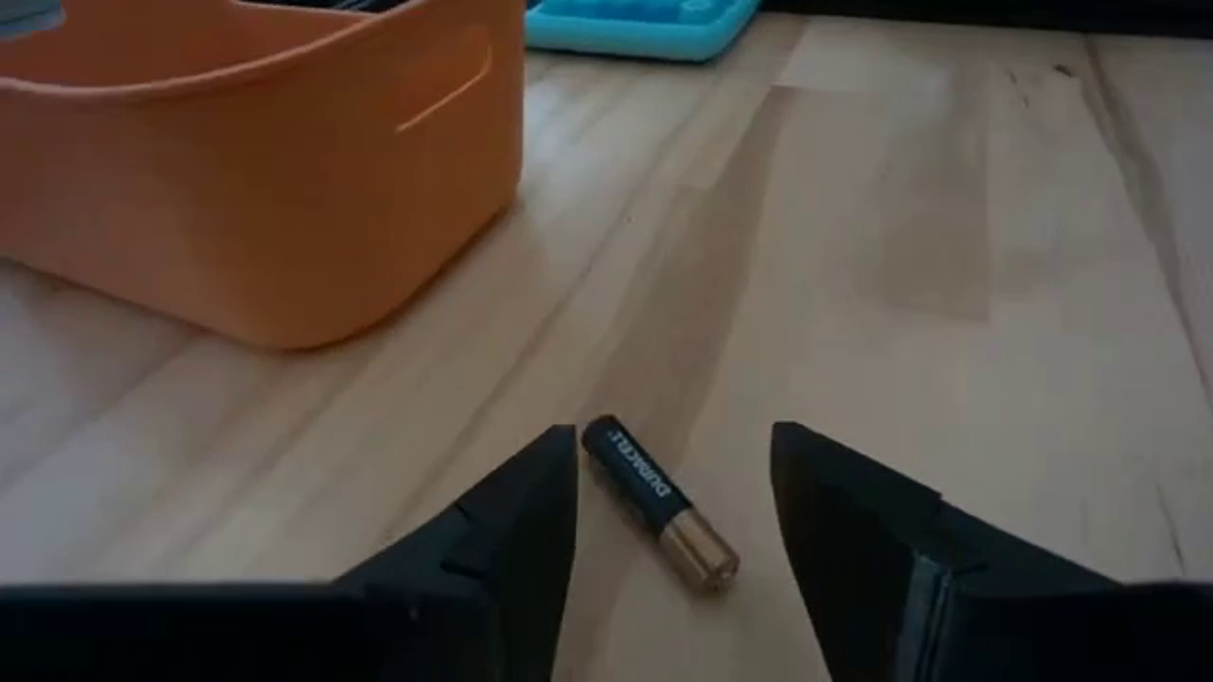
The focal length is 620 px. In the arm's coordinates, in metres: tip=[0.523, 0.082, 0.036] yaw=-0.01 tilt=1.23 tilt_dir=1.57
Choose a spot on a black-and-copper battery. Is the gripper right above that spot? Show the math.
Black-and-copper battery: at (696, 550)
Spot straight below the gripper: (663, 508)
Offset right in the image ≈ 0.006 m
Offset up in the image ≈ -0.008 m
Image right, in the arm's axes = (cos(yaw), sin(yaw)) = (cos(-0.01), sin(-0.01)) = (1.000, -0.010)
Image up, in the arm's axes = (-sin(yaw), cos(yaw)) = (0.010, 1.000)
Move = offset right × image right + offset up × image up = 0.006 × (1.000, -0.010) + (-0.008) × (0.010, 1.000) = (0.006, -0.008) m
Target = tip + move = (0.523, 0.082) + (0.006, -0.008) = (0.529, 0.074) m
Length of the move = √(0.006² + (-0.008)²) = 0.010 m
Lined up (within 0.02 m)? 0.010 < 0.02, so yes
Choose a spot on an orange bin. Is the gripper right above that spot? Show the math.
Orange bin: at (262, 152)
Spot straight below the gripper: (663, 508)
Offset right in the image ≈ -0.079 m
Offset up in the image ≈ 0.046 m
Image right, in the arm's axes = (cos(yaw), sin(yaw)) = (cos(-0.01), sin(-0.01)) = (1.000, -0.010)
Image up, in the arm's axes = (-sin(yaw), cos(yaw)) = (0.010, 1.000)
Move = offset right × image right + offset up × image up = -0.079 × (1.000, -0.010) + 0.046 × (0.010, 1.000) = (-0.079, 0.047) m
Target = tip + move = (0.523, 0.082) + (-0.079, 0.047) = (0.444, 0.129) m
Length of the move = √((-0.079)² + 0.047²) = 0.092 m
Lined up (within 0.02 m)? 0.092 ≥ 0.02, so no
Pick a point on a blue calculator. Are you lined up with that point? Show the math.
Blue calculator: at (668, 29)
Spot straight below the gripper: (663, 508)
Offset right in the image ≈ 0.017 m
Offset up in the image ≈ 0.262 m
Image right, in the arm's axes = (cos(yaw), sin(yaw)) = (cos(-0.01), sin(-0.01)) = (1.000, -0.010)
Image up, in the arm's axes = (-sin(yaw), cos(yaw)) = (0.010, 1.000)
Move = offset right × image right + offset up × image up = 0.017 × (1.000, -0.010) + 0.262 × (0.010, 1.000) = (0.020, 0.262) m
Target = tip + move = (0.523, 0.082) + (0.020, 0.262) = (0.543, 0.344) m
Length of the move = √(0.020² + 0.262²) = 0.263 m
Lined up (within 0.02 m)? 0.263 ≥ 0.02, so no
